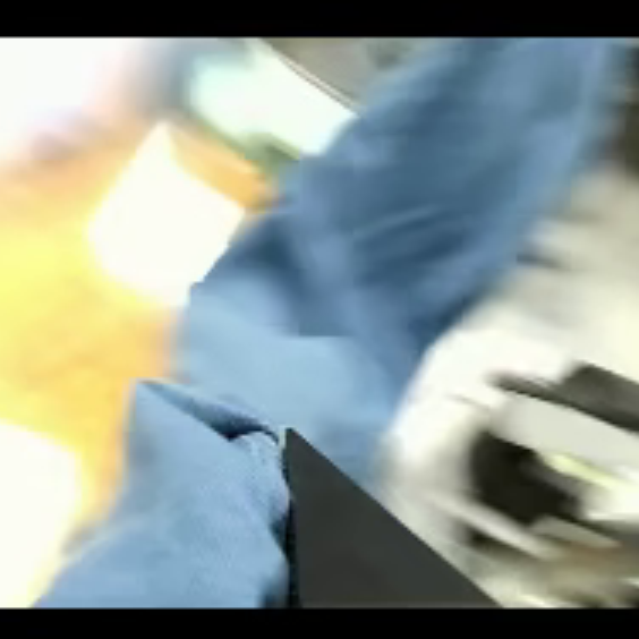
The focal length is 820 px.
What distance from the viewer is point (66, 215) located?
81.9 cm

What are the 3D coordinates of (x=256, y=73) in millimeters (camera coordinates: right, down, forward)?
(-86, -338, 1122)

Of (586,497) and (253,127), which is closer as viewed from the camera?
(586,497)

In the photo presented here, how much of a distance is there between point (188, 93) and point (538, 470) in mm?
621

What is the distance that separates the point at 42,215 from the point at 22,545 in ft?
1.137

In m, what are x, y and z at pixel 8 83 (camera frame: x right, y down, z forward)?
(-0.341, -0.260, 0.884)

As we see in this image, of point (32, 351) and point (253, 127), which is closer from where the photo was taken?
point (32, 351)

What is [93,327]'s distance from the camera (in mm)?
750

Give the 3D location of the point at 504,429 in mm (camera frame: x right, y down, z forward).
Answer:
(172, 103, 771)

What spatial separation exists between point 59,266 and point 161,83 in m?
0.343

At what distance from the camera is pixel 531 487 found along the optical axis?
77.2 cm

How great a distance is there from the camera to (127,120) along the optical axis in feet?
3.099

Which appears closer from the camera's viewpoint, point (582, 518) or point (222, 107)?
point (582, 518)

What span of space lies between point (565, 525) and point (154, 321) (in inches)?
16.99

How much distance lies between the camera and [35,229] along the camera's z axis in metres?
0.793

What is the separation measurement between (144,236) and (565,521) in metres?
0.501

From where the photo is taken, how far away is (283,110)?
1.096m

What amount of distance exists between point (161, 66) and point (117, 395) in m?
0.503

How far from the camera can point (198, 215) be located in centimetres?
90.1

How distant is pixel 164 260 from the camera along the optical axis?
0.839m

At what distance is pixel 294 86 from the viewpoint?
1142 mm
